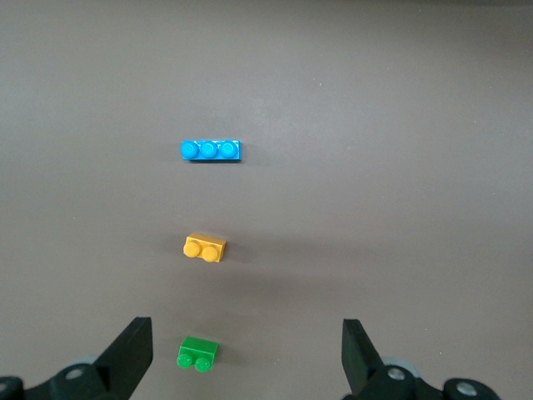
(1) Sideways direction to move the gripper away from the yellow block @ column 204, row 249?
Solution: Right.
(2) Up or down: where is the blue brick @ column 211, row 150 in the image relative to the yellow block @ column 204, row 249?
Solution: Up.
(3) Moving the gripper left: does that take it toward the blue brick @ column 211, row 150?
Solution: Yep.
